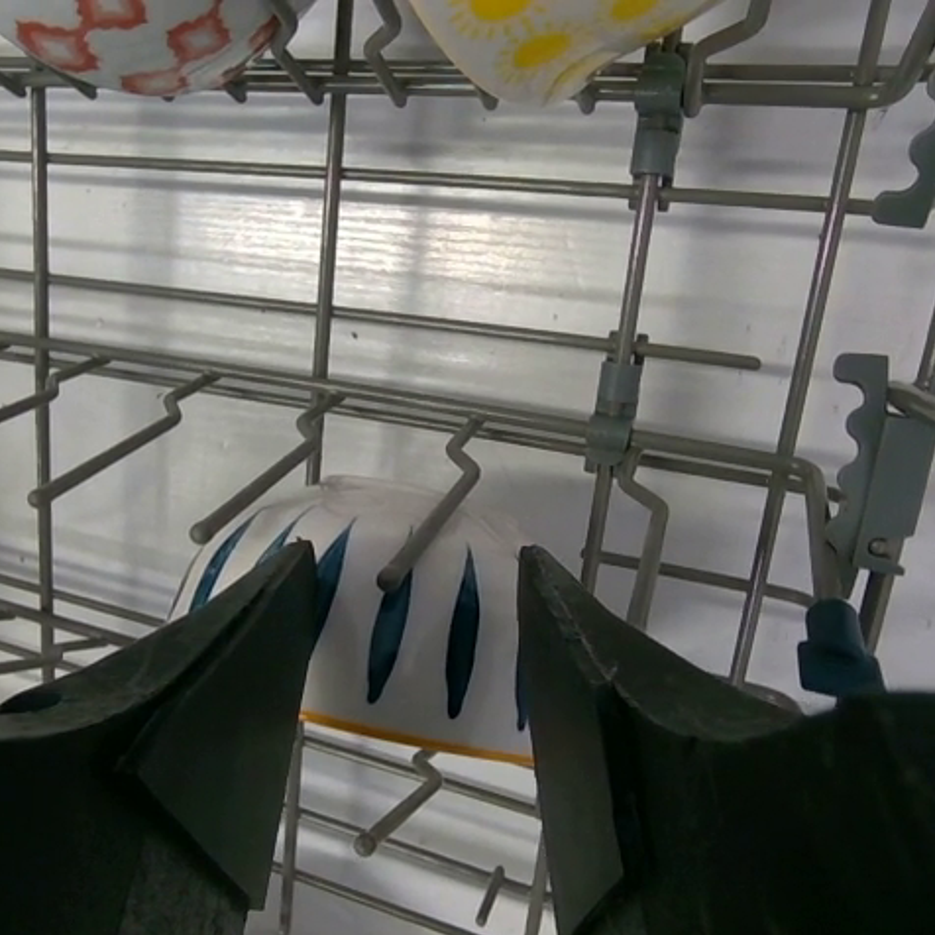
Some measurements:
<question>How far left or right should I steer the arm to line up with the red-patterned bowl near [138, 36] in centimetres?</question>
<answer>left: 6 cm</answer>
<question>What forward distance along the gripper's pointing direction separates the fingertips from the red-patterned bowl near [138, 36] in centimetres?</question>
<answer>approx. 10 cm</answer>
